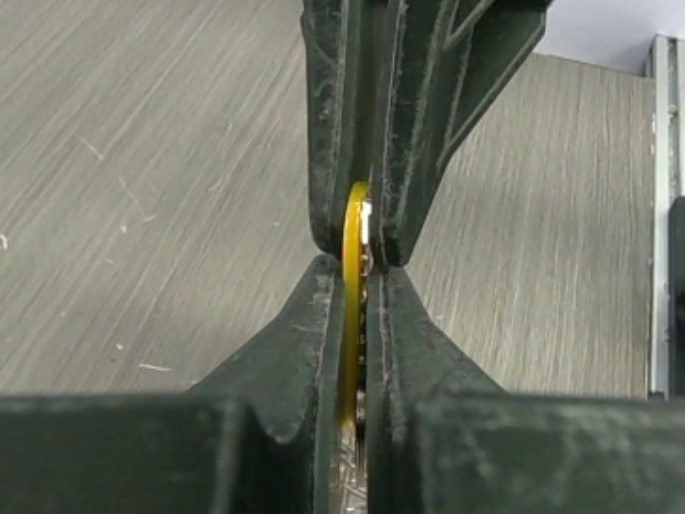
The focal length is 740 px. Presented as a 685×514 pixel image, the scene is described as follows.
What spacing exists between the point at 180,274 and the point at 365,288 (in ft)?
1.14

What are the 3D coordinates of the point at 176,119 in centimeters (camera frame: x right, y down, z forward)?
(-12.3, -10.2, 54.5)

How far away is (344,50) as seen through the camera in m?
0.12

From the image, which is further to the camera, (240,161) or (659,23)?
(659,23)

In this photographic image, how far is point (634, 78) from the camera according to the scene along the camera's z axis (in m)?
0.61

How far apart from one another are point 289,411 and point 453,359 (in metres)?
0.03

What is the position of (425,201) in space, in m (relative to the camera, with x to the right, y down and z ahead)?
(0.015, -0.010, 0.133)

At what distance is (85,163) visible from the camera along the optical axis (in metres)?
0.51

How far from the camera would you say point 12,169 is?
0.50m

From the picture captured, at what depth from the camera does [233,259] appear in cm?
46.6

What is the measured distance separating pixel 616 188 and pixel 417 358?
1.555ft

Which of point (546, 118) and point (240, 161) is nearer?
point (240, 161)

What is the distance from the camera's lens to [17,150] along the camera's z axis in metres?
0.52

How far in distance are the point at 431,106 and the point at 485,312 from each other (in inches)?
13.40

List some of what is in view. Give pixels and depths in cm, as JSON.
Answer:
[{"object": "yellow key tag", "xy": [355, 235], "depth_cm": 12.5}]

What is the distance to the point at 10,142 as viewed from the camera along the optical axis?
52.1 centimetres

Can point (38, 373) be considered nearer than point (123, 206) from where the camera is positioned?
Yes

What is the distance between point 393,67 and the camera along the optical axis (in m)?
0.12
